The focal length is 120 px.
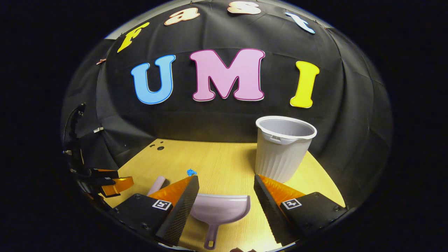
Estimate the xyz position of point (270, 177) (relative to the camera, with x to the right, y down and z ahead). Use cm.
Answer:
(17.8, 21.3, 36.5)

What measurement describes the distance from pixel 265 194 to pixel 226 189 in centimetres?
34.8

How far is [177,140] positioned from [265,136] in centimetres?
60.5

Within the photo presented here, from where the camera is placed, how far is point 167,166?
0.490 metres

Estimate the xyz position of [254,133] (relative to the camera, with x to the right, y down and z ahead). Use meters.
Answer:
(0.171, 0.029, 0.631)

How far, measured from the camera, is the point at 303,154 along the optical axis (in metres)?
0.300

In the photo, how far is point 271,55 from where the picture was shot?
0.397 m

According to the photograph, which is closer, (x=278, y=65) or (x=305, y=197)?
(x=305, y=197)

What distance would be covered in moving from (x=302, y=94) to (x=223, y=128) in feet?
1.632

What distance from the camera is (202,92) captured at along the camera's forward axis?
52.3 centimetres

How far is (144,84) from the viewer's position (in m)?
0.492

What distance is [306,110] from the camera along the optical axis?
0.513m

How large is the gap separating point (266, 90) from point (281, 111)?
0.499ft

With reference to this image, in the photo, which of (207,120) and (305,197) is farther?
(207,120)

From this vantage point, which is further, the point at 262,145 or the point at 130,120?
the point at 130,120

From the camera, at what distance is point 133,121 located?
0.631 m

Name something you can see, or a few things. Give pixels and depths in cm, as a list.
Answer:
- scoop-shaped dustpan [220,210]: 27.5 cm
- bin [283,149]: 29.3 cm

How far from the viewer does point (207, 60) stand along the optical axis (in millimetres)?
436
